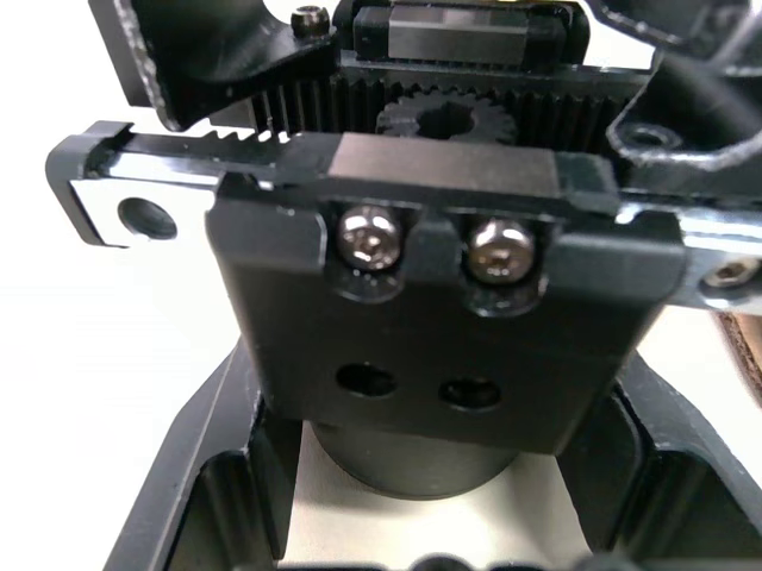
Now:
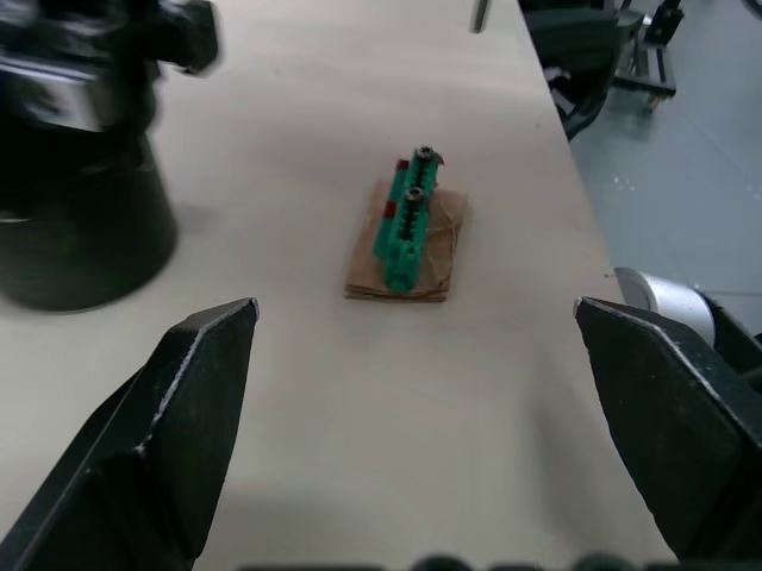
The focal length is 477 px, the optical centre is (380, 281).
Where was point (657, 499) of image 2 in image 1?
on the gripper
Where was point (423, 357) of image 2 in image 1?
out of view
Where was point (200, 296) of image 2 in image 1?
hidden
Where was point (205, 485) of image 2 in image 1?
on the gripper
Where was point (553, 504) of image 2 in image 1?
out of view
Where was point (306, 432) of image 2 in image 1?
out of view
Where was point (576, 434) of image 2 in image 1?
out of view
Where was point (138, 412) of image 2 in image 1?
on the gripper
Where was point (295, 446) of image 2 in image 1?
out of view
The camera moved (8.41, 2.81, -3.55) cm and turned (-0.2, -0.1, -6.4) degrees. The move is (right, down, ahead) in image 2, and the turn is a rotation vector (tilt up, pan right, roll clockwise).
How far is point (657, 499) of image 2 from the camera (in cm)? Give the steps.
Same point in image 1: it moves with the camera, so can't triangulate
Depth ≈ 7.3 cm
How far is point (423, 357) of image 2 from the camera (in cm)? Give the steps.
Same point in image 1: out of view, so can't triangulate
Depth ≈ 11.8 cm
